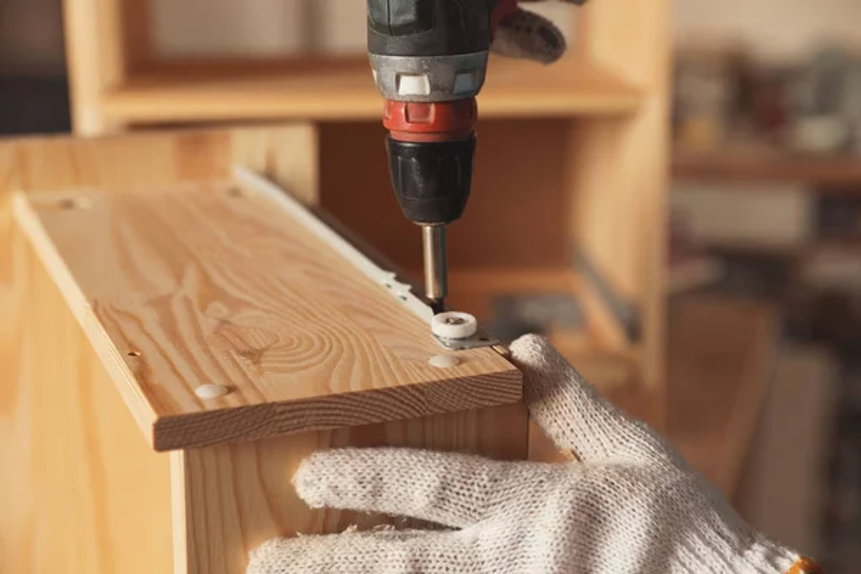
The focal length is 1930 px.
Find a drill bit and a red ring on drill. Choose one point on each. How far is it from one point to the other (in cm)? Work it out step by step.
Drill bit: pixel (435, 266), depth ≈ 86.5 cm
Red ring on drill: pixel (431, 119), depth ≈ 83.2 cm
Gap across the image ≈ 6.3 cm
Depth gap = 86.5 − 83.2 = 3.3 cm
Total distance = √(gap across the image² + depth gap²) = √(6.3² + 3.3²) = 7.1 cm
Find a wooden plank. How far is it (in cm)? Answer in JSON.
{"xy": [358, 93], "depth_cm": 148.8}
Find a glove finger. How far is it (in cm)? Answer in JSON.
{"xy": [402, 482], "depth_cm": 78.3}
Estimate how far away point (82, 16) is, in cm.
144.9
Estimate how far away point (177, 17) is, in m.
1.891
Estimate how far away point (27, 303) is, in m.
1.047
